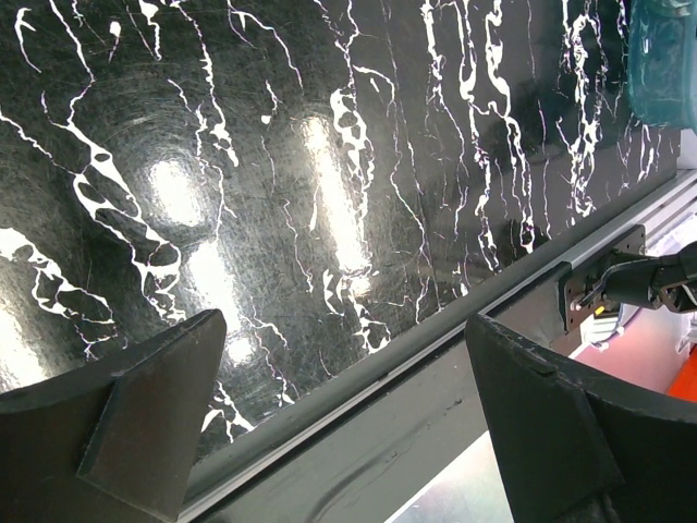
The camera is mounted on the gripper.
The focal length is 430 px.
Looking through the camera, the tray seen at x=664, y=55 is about 18.4 inches away.
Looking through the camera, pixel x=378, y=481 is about 14.7 inches away.
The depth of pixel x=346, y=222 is 12.4 inches.
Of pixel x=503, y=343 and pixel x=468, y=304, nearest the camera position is pixel x=503, y=343.
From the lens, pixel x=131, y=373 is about 3.4 inches away.
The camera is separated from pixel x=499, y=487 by 19.4 inches.
